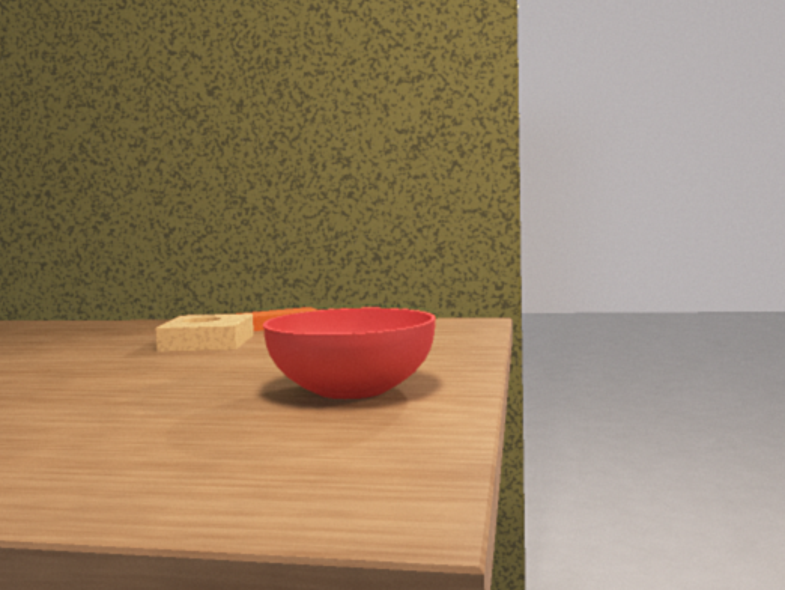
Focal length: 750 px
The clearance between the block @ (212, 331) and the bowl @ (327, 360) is 16 cm.
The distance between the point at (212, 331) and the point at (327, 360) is 27 cm.
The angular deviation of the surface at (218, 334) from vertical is 1 deg.
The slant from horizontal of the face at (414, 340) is 83 deg.
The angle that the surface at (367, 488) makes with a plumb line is 90 deg.
